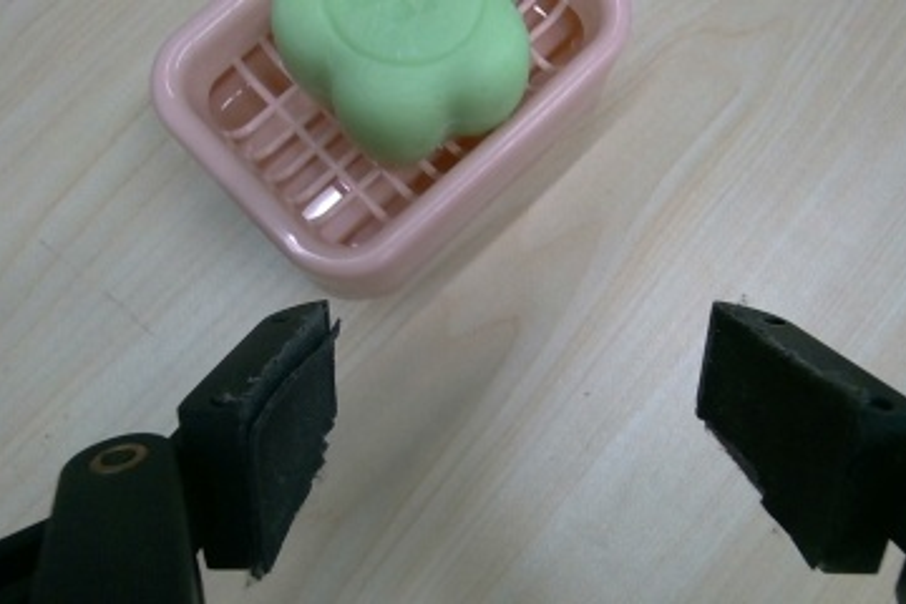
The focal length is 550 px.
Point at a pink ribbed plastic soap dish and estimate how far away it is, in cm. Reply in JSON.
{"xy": [358, 217], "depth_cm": 15.9}
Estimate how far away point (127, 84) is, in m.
0.17
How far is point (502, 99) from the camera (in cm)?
13.3
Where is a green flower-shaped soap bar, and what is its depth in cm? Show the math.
Location: (413, 66)
Endpoints: (298, 81), (524, 81)
Apparent span = 524 - 298 = 226 px
Actual span ≈ 5.6 cm
Distance = focal length · actual span / apparent span = 550 · 5.6 / 226 = 13.6 cm
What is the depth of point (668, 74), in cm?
18.7
